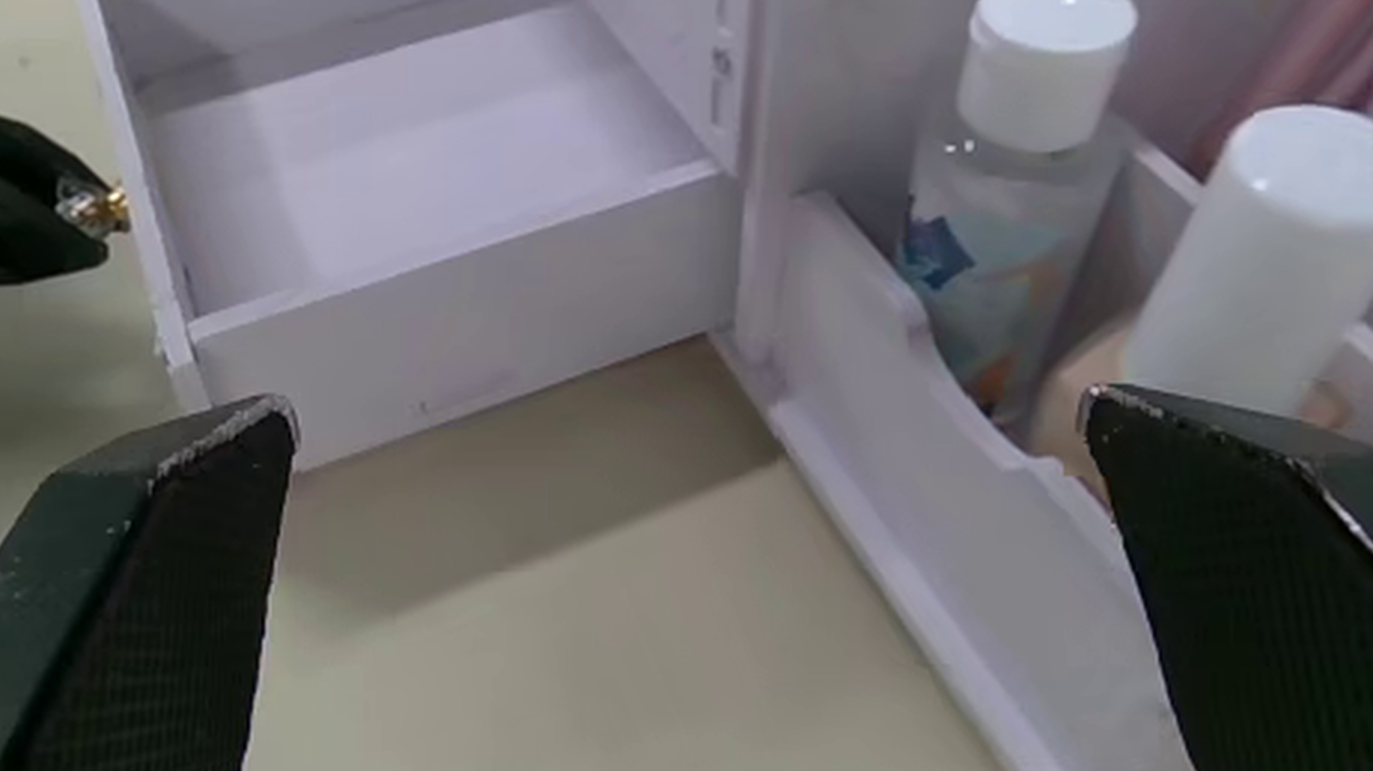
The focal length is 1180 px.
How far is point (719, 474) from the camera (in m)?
0.26
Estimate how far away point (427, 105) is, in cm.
31.6
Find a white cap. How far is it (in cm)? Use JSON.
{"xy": [1052, 28], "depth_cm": 17.0}
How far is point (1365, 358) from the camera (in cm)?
16.4
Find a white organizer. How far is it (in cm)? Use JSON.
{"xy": [445, 168], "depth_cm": 30.2}
